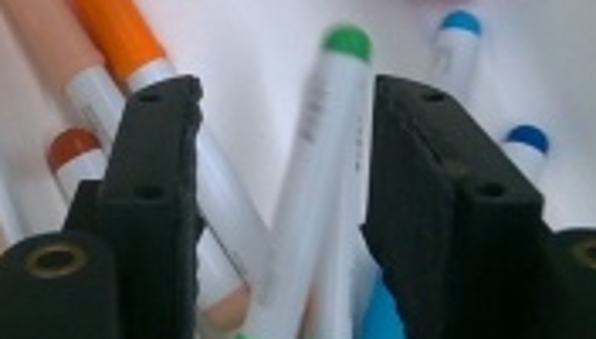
| sensor-to-spot at (496, 255) distance | 78 millimetres |
| line length the spot at (455, 150) to the spot at (391, 62) | 185 millimetres |
| more distant of the spot at (455, 150) / the spot at (391, 62) | the spot at (391, 62) |
| range to the spot at (570, 330) | 68 millimetres |
| depth reading for the spot at (509, 323) | 81 millimetres |
| est. distance the spot at (570, 330) to the spot at (509, 323) | 13 millimetres |
| real distance the spot at (485, 161) to the spot at (513, 235) | 9 millimetres |
